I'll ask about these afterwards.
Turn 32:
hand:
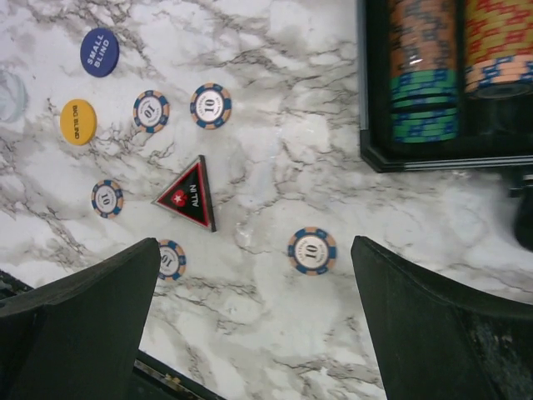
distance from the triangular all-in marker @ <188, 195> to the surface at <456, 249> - 22.3 centimeters
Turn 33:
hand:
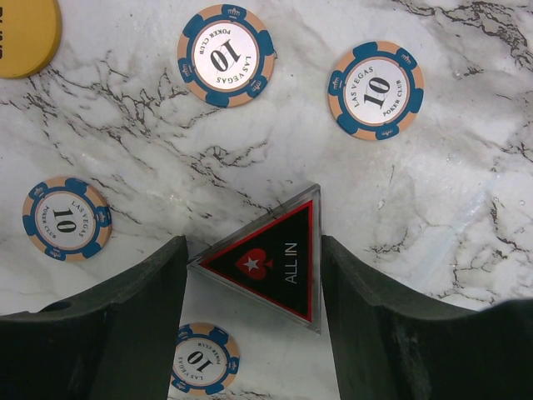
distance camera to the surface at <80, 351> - 6.2 centimeters
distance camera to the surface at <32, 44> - 13.4 centimeters
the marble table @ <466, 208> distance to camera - 14.9 centimeters
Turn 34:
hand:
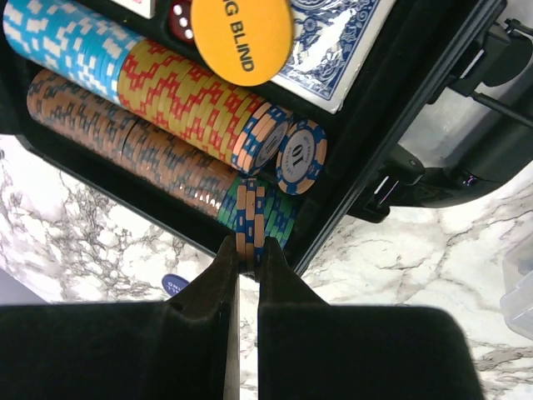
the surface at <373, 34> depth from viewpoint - 12.2 centimeters
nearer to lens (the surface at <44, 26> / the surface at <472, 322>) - The surface at <44, 26>
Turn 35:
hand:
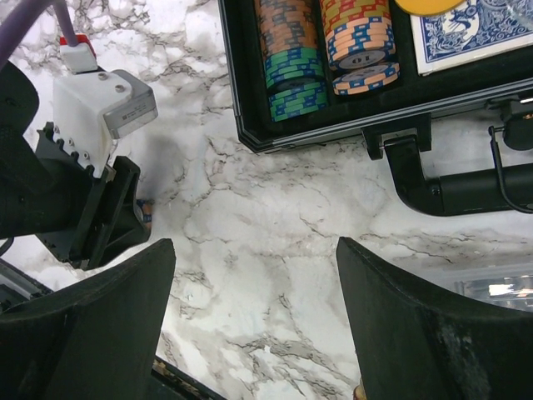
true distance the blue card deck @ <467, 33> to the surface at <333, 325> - 21.3 centimeters
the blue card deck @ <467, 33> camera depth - 17.4 centimeters
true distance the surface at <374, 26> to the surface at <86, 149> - 20.2 centimeters
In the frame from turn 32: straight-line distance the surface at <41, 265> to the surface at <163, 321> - 17.5 centimeters
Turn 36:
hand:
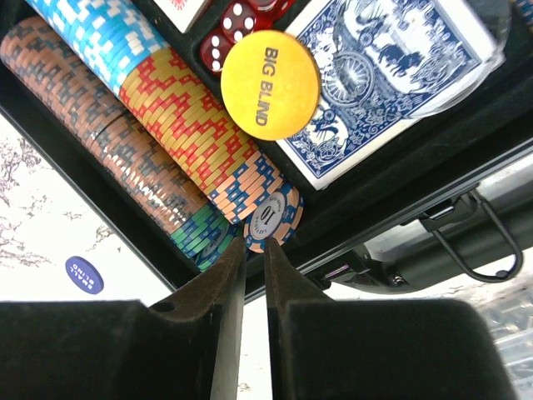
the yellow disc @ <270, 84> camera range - 14.6 centimeters
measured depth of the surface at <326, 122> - 14.8 centimeters
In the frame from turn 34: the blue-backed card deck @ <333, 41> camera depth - 12.9 centimeters
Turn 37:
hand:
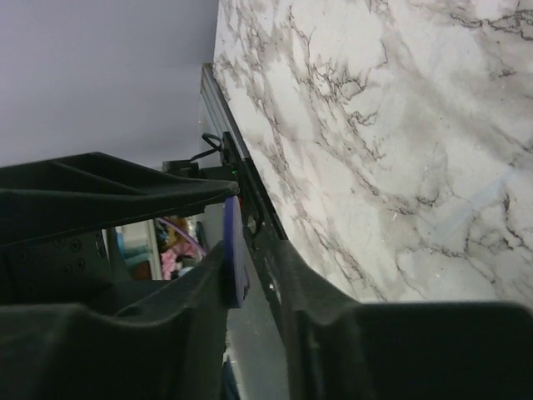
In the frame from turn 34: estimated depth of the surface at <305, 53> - 13.6 centimeters
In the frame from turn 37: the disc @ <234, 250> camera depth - 12.3 centimeters
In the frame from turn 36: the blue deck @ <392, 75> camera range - 12.7 centimeters
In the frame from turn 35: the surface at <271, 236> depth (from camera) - 27.7 centimeters
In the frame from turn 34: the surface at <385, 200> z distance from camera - 14.8 centimeters
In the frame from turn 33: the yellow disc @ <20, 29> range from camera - 13.3 centimeters
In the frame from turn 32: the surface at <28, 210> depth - 37.9 centimeters
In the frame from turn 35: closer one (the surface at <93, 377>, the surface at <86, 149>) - The surface at <93, 377>
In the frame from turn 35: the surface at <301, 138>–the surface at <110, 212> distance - 16.3 centimeters
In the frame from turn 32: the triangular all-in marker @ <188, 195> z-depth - 29.8 centimeters
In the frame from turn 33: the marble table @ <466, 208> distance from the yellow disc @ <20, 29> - 20.7 centimeters
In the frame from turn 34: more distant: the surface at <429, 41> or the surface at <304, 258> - The surface at <304, 258>
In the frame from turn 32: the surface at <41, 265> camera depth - 37.8 centimeters
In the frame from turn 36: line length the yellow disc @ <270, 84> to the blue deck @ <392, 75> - 5.1 centimeters
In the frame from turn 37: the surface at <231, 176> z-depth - 54.1 centimeters
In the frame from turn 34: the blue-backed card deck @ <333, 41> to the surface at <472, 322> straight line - 21.3 centimeters
